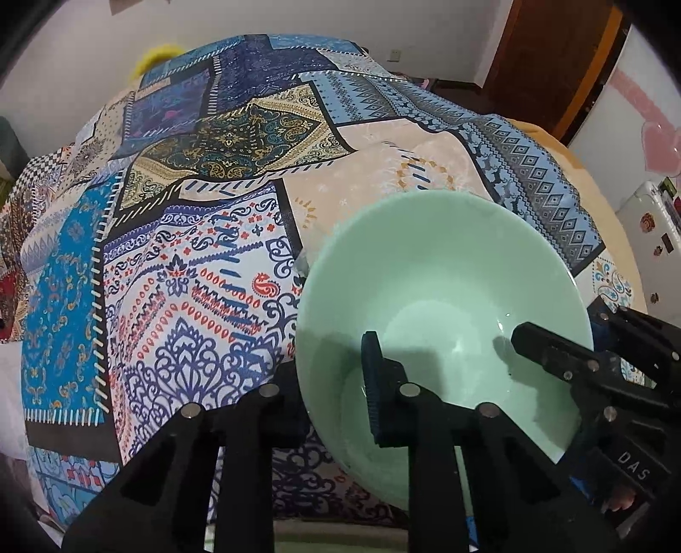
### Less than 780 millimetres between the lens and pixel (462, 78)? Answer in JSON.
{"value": false}

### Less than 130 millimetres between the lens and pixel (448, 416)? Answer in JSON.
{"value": true}

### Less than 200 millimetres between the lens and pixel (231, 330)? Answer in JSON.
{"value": true}

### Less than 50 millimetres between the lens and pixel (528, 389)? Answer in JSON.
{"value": false}

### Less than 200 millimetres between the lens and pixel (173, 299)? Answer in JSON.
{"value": true}

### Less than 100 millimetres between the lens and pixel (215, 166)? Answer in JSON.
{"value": false}

